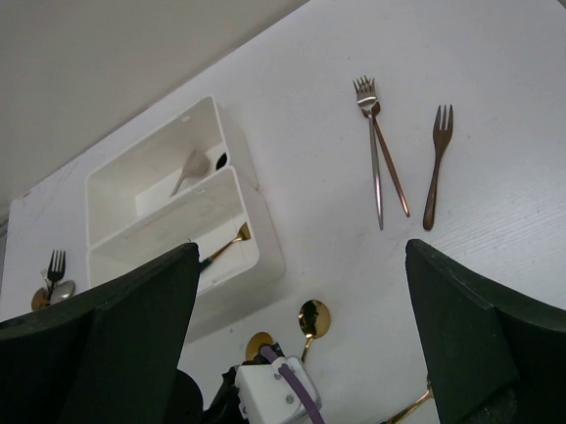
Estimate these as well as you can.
Relative to my fingers, the dark handle near 429,211 is on my right.
Lining my fingers up with the gold spoon near 314,316 takes a sideways move of 0.005 meters to the right.
With the gripper as reference, the fork near 443,127 sits to the right.
The gripper's remaining advance to be level with the fork near 443,127 is 0.302 meters.
Along the gripper's pointing direction, the gold spoon near 314,316 lies ahead of the fingertips by 0.114 meters.
